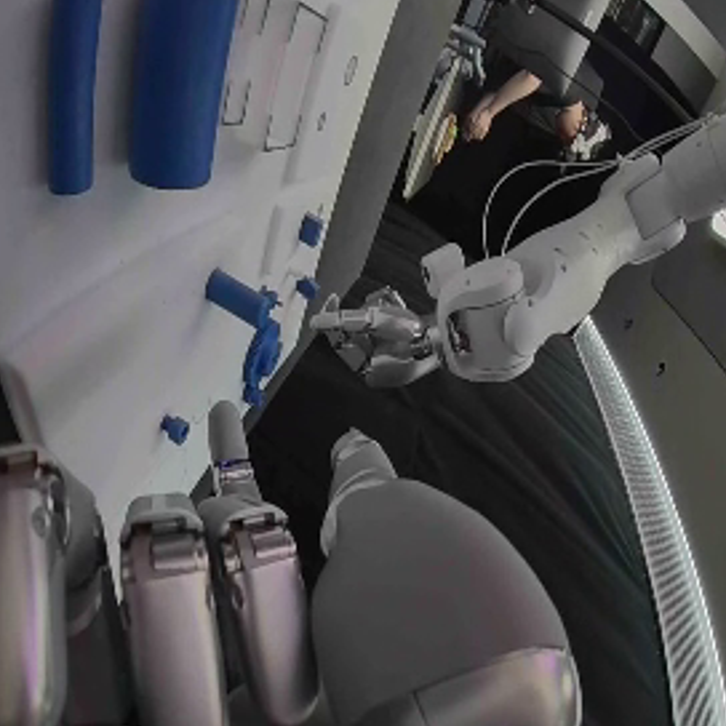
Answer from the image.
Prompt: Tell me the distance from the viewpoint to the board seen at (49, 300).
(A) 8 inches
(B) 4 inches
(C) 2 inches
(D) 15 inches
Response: B

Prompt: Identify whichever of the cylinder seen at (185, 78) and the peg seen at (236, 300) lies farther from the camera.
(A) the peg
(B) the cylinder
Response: A

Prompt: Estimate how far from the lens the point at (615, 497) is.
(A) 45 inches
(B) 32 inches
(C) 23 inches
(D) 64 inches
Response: D

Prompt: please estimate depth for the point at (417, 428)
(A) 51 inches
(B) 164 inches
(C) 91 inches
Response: A

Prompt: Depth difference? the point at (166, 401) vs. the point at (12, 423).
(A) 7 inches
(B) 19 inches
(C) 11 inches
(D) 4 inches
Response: D

